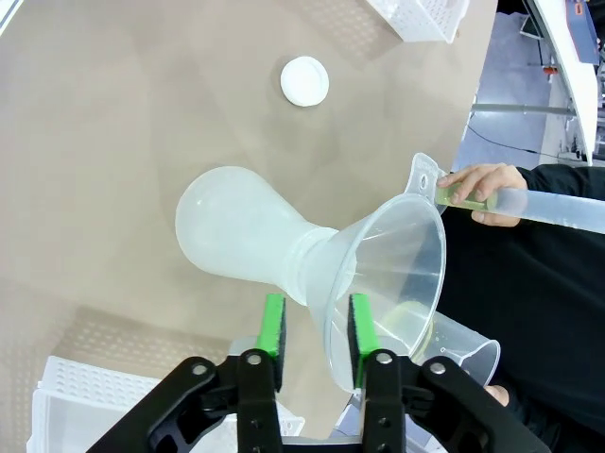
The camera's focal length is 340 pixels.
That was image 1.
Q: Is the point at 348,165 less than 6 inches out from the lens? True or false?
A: false
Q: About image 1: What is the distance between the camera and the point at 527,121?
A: 97.8 inches
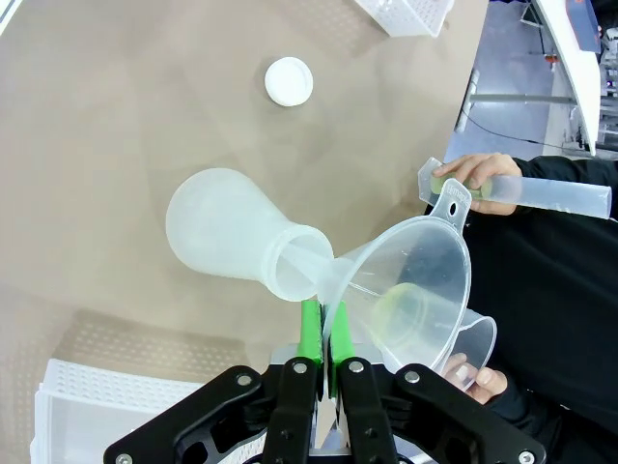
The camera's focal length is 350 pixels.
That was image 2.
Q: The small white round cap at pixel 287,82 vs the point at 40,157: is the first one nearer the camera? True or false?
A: false
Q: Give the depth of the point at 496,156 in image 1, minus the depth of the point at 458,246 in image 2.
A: 81.7 inches
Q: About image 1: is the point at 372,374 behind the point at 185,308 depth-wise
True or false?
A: false
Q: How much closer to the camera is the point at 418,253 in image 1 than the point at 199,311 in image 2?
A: 7.2 inches
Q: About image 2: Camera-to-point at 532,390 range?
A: 17.5 inches
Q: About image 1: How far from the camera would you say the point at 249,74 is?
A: 12.2 inches
